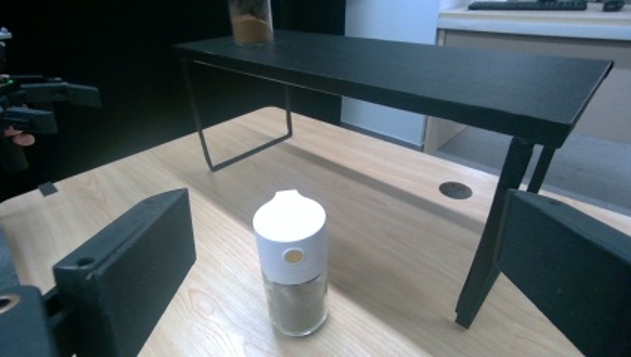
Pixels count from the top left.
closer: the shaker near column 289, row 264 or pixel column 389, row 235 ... The shaker near column 289, row 264
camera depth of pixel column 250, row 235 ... 530 millimetres
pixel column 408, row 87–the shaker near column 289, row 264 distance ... 201 millimetres
